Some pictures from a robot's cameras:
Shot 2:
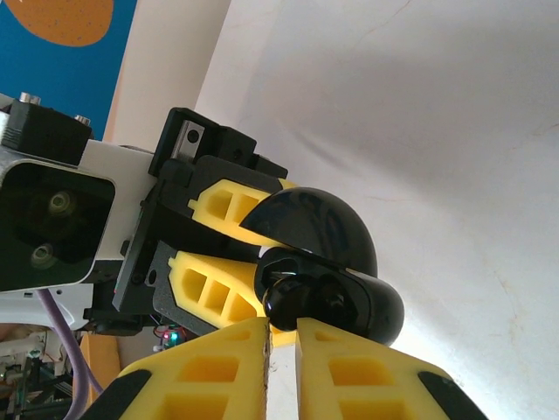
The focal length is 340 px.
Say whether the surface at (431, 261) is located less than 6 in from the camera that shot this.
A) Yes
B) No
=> B
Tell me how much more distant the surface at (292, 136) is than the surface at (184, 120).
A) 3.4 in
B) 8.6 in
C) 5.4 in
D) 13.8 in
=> B
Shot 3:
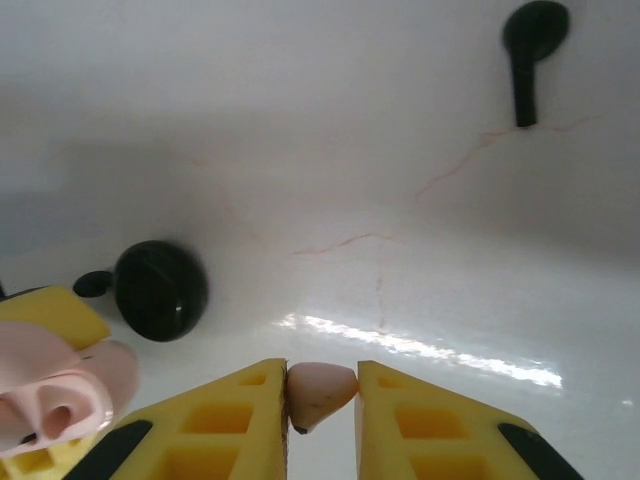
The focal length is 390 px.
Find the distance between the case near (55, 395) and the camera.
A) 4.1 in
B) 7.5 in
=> A
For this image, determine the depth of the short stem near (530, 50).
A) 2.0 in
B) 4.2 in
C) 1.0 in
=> B
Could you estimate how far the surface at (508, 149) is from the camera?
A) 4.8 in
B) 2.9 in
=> A
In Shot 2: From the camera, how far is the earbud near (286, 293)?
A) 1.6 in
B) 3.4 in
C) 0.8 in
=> B
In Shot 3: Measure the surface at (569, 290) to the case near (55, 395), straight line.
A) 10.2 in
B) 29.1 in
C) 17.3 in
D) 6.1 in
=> D
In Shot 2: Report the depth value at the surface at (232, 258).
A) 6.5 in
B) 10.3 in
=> A
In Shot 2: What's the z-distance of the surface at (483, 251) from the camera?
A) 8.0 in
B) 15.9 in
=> A
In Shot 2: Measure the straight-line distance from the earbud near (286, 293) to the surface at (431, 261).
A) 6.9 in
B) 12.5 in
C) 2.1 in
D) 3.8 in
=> A
